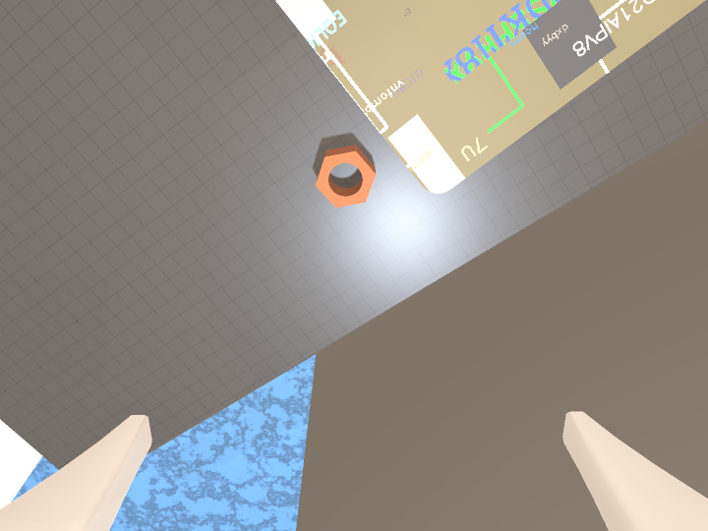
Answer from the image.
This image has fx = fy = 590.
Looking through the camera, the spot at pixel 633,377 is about 48 cm away.
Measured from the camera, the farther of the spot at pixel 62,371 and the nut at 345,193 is the spot at pixel 62,371.
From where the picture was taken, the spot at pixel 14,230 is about 31 cm away.
